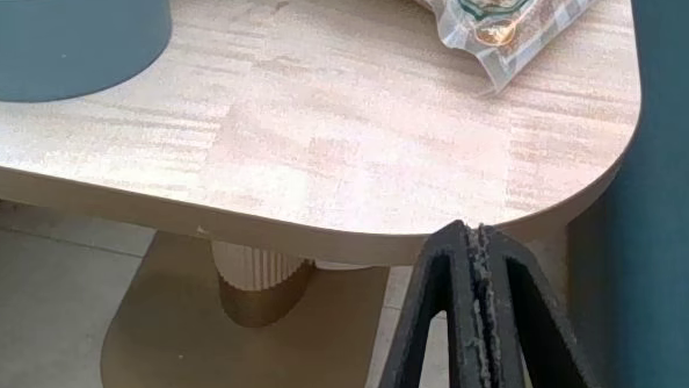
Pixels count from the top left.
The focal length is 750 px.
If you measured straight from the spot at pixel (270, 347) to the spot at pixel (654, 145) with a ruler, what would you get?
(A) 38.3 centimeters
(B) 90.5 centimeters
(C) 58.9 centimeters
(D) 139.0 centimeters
C
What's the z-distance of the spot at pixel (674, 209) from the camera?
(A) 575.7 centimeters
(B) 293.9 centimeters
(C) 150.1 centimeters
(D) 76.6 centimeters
D
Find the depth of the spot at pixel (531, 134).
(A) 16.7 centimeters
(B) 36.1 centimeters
B
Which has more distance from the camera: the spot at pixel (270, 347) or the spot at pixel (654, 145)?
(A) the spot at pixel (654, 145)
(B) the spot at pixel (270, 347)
B
